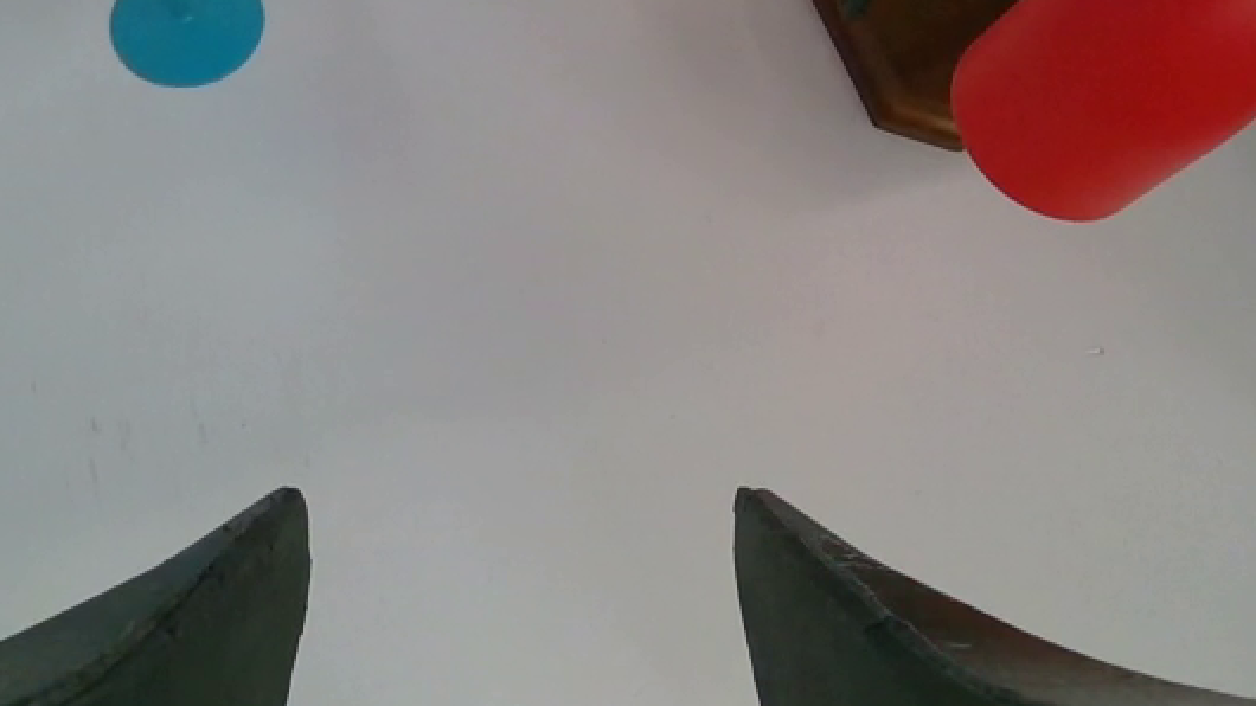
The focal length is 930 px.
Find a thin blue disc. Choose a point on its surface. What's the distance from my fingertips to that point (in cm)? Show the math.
Where the fingertips would meet: pixel (519, 512), depth: about 14.9 cm
Thin blue disc: pixel (186, 22), depth: about 45.0 cm
Forward = object depth - fingertip depth = 45.0 - 14.9 = 30.1 cm
Right of the fingertips: about -16.9 cm
Down from the fingertips: about -20.3 cm
Total distance = sqrt(forward^2 + right^2 + down^2) = sqrt(30.1^2 + (-16.9)^2 + (-20.3)^2) = 40.0 cm
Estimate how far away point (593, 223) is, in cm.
43.4
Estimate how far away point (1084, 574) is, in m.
0.402
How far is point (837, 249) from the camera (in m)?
0.437
